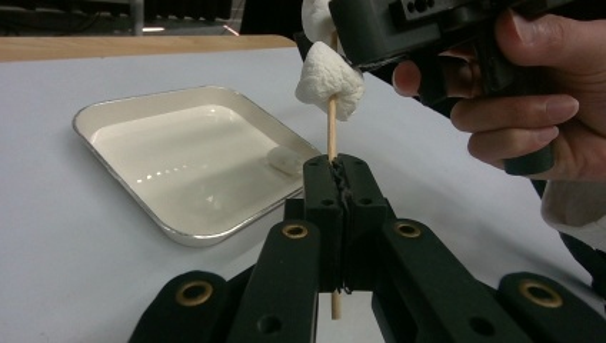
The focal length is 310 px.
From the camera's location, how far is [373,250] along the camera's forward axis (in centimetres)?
8.0

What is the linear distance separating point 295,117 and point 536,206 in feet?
1.020

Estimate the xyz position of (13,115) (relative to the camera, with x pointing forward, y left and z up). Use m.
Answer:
(0.223, 0.209, 0.041)

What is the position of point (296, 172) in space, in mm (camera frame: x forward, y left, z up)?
(267, 6, 0)

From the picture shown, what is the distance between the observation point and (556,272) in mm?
286

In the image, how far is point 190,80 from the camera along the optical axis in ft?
1.120

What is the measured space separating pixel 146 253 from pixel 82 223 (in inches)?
1.64

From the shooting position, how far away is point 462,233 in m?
0.285

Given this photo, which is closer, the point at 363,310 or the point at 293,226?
the point at 293,226

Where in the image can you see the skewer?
(330, 132)

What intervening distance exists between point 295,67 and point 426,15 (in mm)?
365

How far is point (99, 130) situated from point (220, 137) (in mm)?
92

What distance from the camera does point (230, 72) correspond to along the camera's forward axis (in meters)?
0.387

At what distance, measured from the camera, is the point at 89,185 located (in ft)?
0.648

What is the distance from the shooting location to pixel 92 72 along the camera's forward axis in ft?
0.965

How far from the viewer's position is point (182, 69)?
0.354m

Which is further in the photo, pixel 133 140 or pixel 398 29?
pixel 133 140

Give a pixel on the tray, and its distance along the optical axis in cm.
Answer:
[135,119], 25.6 cm

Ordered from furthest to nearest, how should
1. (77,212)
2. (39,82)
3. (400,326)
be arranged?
1. (39,82)
2. (77,212)
3. (400,326)
